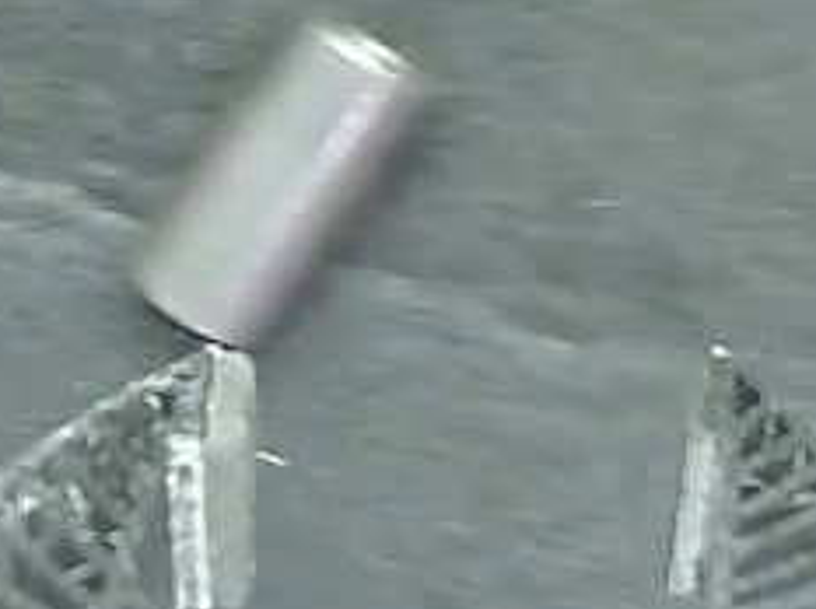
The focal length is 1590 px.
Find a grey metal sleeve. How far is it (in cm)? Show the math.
Position in the image: (299, 152)
Edge pixels: (185, 323), (374, 40)
Span in the image = √((374 − 185)² + (323 − 40)²) = 340 px
True span ≈ 4.2 cm
Distance = focal length × true span ÷ span in the image = 1590 × 4.2 ÷ 340 = 19.6 cm
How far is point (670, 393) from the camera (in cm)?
19.0
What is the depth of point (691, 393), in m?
0.189
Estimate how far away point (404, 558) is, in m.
0.200
